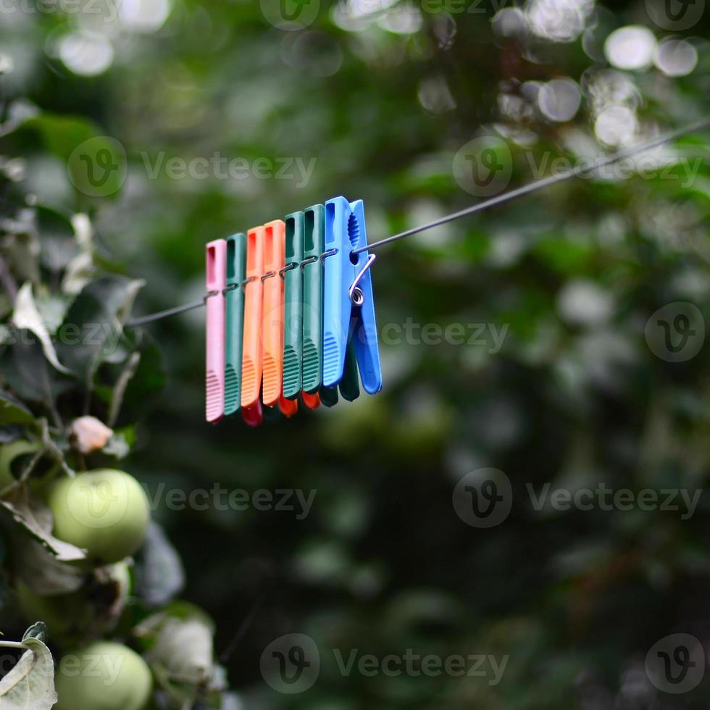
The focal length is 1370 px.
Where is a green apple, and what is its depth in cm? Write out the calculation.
Pixel: (80, 606)
Edges: (26, 620), (129, 591)
Size in the image = √((129 − 26)² + (620 − 591)²) = 107 px
True size ≈ 4.3 cm
Distance = focal length × true size ÷ size in the image = 1370 × 4.3 ÷ 107 = 55.1 cm
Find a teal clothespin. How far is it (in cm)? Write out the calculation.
Pixel: (293, 308)
Edges: (292, 398), (295, 212)
Size in the image = √((295 − 292)² + (398 − 212)²) = 186 px
True size ≈ 7.0 cm
Distance = focal length × true size ÷ size in the image = 1370 × 7.0 ÷ 186 = 51.6 cm
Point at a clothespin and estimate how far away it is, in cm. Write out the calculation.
Pixel: (314, 310)
Edges: (312, 207), (315, 407)
Size in the image = √((315 − 312)² + (407 − 207)²) = 200 px
True size ≈ 7.5 cm
Distance = focal length × true size ÷ size in the image = 1370 × 7.5 ÷ 200 = 51.4 cm
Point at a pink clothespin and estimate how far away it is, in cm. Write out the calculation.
Pixel: (215, 330)
Edges: (214, 423), (216, 239)
Size in the image = √((216 − 214)² + (423 − 239)²) = 184 px
True size ≈ 7.5 cm
Distance = focal length × true size ÷ size in the image = 1370 × 7.5 ÷ 184 = 55.8 cm
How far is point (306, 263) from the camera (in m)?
0.521
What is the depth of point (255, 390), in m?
0.526
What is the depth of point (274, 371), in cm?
52.1
